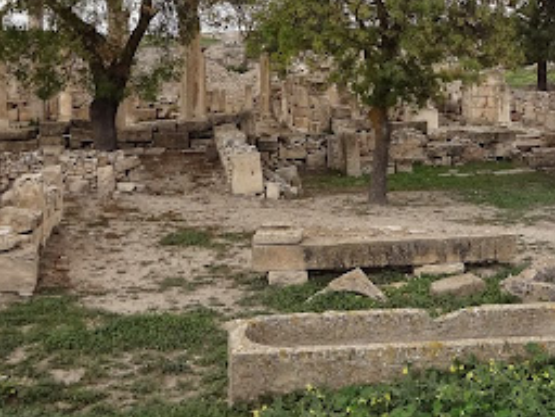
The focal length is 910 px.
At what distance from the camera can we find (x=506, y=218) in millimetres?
18781

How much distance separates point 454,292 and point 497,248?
6.76ft

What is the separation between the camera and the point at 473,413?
23.8 ft

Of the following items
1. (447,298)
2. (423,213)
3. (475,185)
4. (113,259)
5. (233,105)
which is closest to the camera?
(447,298)

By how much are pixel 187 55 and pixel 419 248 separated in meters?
18.2

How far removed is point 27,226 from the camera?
44.6 ft

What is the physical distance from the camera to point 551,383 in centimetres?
758

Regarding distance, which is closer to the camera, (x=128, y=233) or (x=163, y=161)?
(x=128, y=233)

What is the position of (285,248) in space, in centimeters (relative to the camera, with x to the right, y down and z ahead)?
(13, 57, 1340)

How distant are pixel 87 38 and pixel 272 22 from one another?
708cm

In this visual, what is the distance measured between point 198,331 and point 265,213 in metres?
8.32

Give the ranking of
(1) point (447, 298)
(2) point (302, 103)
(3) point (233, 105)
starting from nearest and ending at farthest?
1. (1) point (447, 298)
2. (2) point (302, 103)
3. (3) point (233, 105)

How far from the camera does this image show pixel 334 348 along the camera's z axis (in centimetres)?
830

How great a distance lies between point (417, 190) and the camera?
76.1ft

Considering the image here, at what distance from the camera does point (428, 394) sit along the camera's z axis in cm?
771

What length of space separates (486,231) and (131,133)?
16869mm

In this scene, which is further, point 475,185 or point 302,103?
point 302,103

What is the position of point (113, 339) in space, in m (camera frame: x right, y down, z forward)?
(-1.82, 1.46, 10.91)

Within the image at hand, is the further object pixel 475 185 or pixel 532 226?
pixel 475 185

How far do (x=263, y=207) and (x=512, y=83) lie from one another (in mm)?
35079

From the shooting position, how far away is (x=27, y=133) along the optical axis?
29.1m

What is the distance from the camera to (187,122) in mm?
29935

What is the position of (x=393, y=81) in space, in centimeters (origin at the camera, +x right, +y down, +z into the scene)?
(243, -266, 1881)
